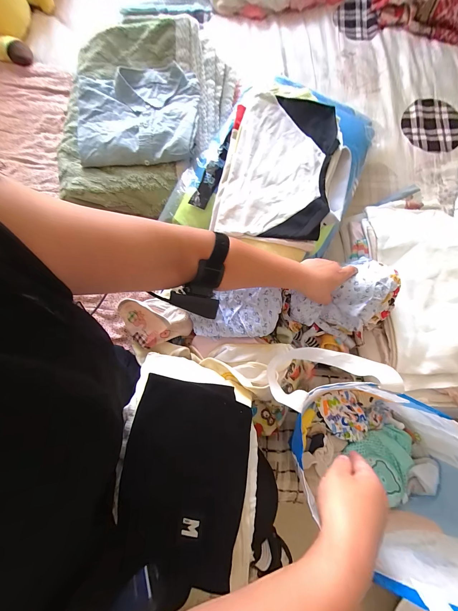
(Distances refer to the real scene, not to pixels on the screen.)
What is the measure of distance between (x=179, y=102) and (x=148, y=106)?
7.3 cm

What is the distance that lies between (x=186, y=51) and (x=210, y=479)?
878mm

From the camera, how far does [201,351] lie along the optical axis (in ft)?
1.56

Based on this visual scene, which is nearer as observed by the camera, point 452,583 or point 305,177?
point 452,583

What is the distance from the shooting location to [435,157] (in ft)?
2.15

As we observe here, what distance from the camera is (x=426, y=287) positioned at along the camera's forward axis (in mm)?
490

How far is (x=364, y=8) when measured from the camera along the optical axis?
0.77 meters

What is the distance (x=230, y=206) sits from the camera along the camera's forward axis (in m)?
0.47

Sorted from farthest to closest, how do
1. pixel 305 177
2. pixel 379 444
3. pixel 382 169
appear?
1. pixel 382 169
2. pixel 305 177
3. pixel 379 444

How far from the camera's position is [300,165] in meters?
0.48

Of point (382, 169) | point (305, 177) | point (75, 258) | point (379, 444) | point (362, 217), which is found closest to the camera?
point (75, 258)

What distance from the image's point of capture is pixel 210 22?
73.5cm

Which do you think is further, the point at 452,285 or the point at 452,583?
the point at 452,285

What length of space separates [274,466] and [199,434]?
246mm

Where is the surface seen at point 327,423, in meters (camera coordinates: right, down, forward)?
(0.180, 0.214, 0.425)

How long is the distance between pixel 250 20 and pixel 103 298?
990mm

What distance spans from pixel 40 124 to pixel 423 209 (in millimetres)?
1072

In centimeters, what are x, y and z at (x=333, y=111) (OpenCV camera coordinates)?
(22.7, -42.2, 50.8)

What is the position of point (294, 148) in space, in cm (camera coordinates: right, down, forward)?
(14.0, -33.8, 50.4)

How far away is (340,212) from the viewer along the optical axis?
48.4 centimetres

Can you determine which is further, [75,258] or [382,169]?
[382,169]

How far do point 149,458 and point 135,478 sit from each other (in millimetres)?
27

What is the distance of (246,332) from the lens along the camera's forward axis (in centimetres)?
43.2
